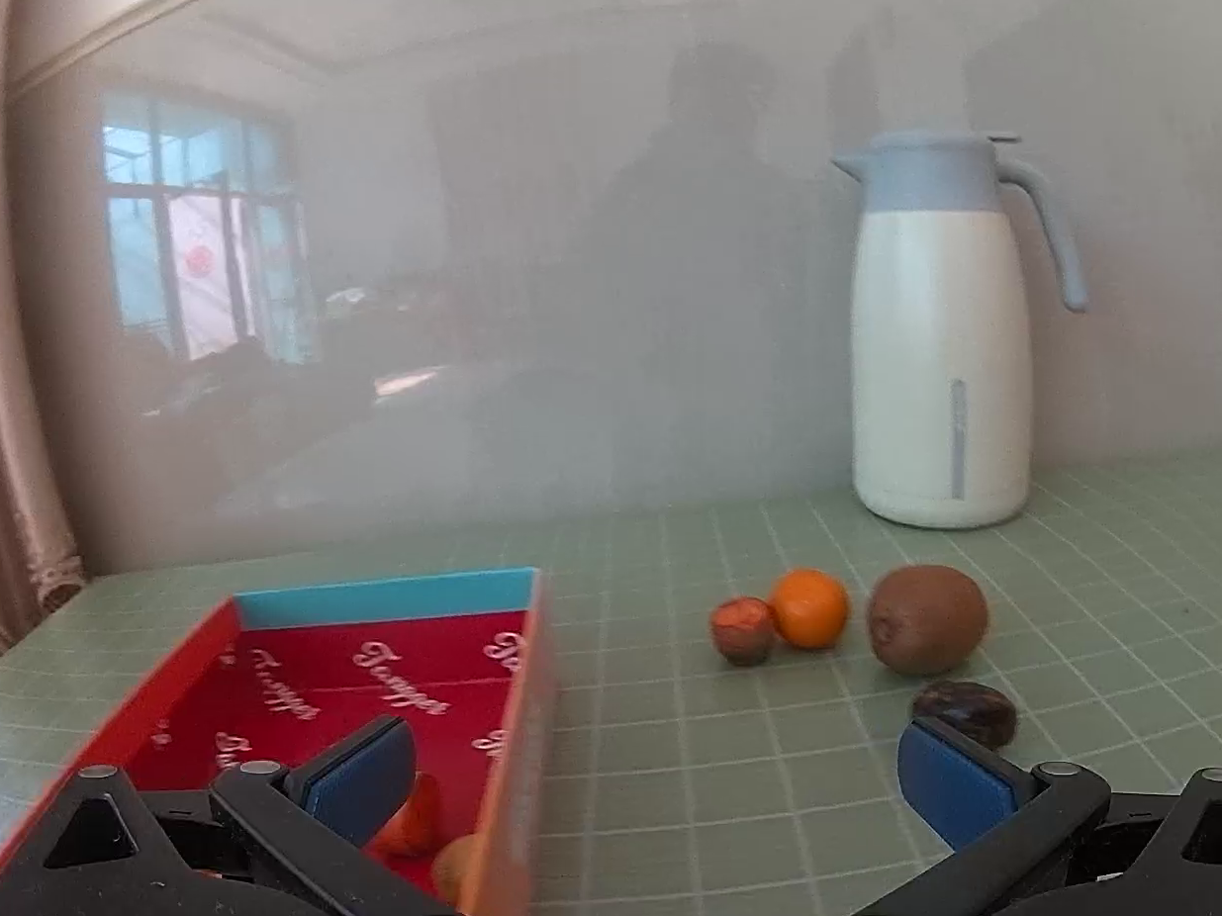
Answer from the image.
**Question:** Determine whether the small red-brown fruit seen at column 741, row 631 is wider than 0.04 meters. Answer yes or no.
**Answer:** no

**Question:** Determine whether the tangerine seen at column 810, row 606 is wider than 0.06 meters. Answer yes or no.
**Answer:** no

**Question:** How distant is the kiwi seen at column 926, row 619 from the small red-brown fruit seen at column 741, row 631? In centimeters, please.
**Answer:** They're about 8.5 centimeters apart.

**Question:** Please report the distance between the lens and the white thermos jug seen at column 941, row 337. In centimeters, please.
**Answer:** That's 43.0 centimeters.

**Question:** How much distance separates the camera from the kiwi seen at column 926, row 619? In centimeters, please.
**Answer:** 30.2 centimeters or so.

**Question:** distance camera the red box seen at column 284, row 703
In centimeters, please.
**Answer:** The depth is 34.1 centimeters.

